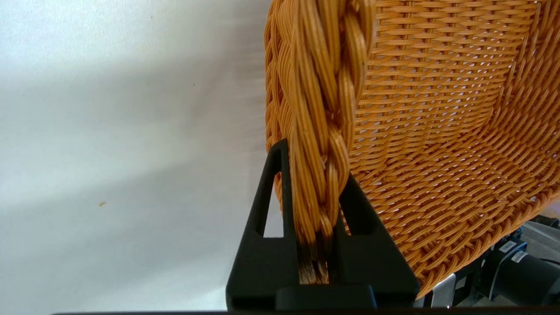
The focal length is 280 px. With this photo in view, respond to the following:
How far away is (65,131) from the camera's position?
0.436ft

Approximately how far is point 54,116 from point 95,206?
1.96 inches

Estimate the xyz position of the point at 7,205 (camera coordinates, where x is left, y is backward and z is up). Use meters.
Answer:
(0.129, -0.130, -0.021)

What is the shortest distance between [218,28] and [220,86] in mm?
31

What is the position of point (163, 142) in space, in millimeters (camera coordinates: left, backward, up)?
(68, -158, 11)

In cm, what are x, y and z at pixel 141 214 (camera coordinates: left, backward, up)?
(8.3, -16.4, -3.1)

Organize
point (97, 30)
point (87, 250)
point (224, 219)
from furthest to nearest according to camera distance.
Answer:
point (224, 219), point (87, 250), point (97, 30)

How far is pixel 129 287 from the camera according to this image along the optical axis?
0.173 meters

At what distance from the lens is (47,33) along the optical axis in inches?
4.70

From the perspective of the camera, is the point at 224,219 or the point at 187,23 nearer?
the point at 187,23

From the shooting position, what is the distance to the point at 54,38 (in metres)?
0.121

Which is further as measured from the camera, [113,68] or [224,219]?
[224,219]

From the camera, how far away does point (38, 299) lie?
0.491 feet

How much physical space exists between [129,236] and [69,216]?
3.2cm

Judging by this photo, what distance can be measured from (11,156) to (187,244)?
10.1cm

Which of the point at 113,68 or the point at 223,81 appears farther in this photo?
the point at 223,81

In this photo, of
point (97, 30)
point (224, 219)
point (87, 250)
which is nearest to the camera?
point (97, 30)

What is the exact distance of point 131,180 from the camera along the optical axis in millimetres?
156

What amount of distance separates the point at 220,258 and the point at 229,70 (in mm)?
129

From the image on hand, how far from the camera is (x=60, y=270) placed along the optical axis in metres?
0.150

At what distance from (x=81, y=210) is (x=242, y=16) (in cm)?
13.7

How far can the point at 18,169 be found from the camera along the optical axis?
0.128 metres

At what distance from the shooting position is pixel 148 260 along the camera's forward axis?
175 mm
